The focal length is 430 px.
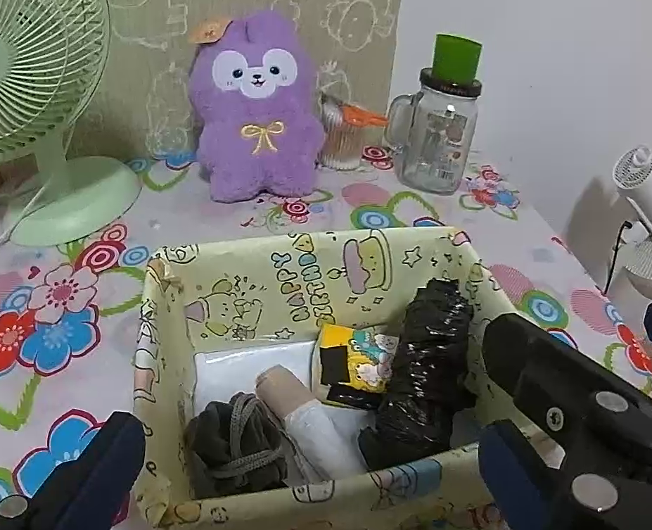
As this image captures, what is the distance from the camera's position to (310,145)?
17.83 inches

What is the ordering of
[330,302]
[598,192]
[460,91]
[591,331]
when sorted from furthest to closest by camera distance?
[598,192] → [460,91] → [591,331] → [330,302]

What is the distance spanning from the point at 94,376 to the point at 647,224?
80.1 cm

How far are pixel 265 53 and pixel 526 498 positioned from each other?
46.0 centimetres

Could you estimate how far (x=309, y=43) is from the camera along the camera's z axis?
1.611 ft

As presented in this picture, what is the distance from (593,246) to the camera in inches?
33.30

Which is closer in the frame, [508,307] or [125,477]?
[125,477]

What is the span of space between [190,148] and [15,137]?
0.895 feet

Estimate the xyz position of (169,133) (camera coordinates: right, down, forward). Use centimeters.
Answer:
(-20.3, -17.6, 52.5)

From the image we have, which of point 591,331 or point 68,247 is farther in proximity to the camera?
point 68,247

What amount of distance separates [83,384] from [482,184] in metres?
0.508

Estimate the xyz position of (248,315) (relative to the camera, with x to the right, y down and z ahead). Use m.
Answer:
(-0.049, 0.032, 0.268)

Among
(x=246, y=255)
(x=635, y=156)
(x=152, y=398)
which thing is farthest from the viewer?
(x=635, y=156)

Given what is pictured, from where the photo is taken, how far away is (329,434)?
232 mm

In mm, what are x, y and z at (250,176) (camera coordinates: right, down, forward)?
(-77, -92, 436)

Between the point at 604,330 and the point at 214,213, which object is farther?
the point at 214,213

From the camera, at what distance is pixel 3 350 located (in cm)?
27.4

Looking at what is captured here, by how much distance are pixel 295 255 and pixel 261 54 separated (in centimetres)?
28.5

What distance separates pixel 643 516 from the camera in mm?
42

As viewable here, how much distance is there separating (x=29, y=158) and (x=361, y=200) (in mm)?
452

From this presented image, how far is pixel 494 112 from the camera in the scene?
0.599 m

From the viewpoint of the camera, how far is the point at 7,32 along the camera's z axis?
21.8cm

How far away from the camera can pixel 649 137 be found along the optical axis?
67.5 centimetres
